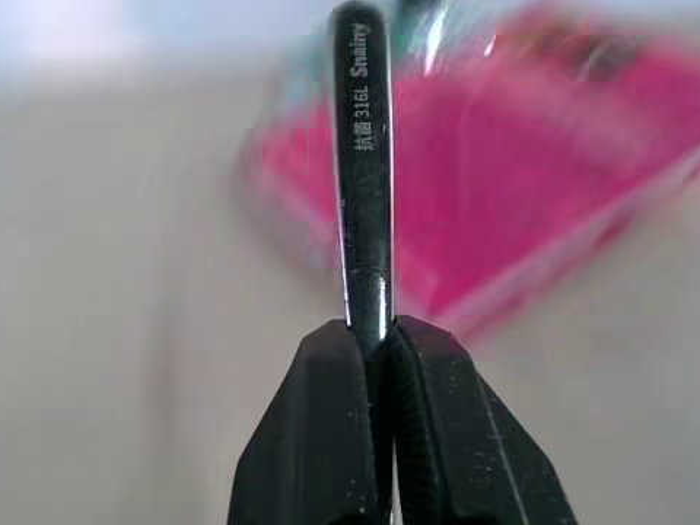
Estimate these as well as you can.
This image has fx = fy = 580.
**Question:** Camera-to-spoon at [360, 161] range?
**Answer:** 102 millimetres.

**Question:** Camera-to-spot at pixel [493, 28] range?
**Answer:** 366 millimetres.

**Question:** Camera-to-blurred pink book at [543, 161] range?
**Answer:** 282 millimetres.

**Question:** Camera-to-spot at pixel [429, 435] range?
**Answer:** 65 millimetres.

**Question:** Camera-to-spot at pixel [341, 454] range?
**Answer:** 61 millimetres.

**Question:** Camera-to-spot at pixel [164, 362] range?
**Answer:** 247 millimetres.

